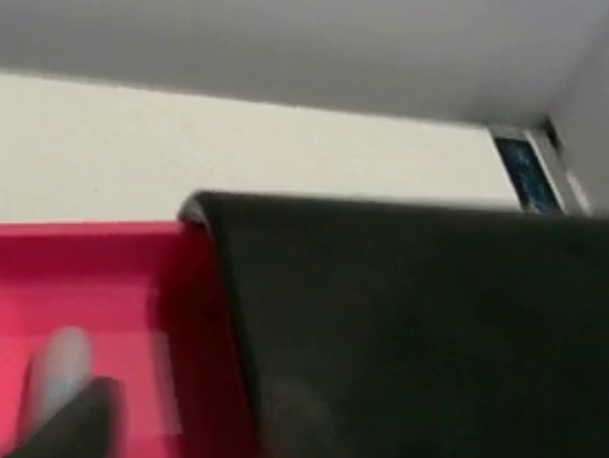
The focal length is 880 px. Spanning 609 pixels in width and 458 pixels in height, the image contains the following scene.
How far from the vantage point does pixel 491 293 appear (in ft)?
0.976

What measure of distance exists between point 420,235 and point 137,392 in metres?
0.110

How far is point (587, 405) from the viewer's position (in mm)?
278

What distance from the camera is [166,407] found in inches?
11.15

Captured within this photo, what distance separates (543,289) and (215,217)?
116mm

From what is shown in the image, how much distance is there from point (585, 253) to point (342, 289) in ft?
0.346

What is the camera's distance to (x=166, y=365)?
296 millimetres

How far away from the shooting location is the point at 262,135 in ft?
1.980

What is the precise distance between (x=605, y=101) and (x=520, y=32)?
0.274 feet

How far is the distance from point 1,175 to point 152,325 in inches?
9.45

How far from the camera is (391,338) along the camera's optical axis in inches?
10.59

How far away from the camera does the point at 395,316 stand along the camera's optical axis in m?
0.276

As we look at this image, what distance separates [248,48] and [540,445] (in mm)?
453

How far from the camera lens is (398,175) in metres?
0.623

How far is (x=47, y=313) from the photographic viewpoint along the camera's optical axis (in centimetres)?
29.9

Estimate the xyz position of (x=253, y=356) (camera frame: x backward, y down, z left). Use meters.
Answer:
(-0.244, 0.036, 0.015)

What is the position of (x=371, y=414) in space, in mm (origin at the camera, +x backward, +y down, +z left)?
(-247, 53, -19)

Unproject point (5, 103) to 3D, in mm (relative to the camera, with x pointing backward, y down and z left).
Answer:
(-542, -78, 188)
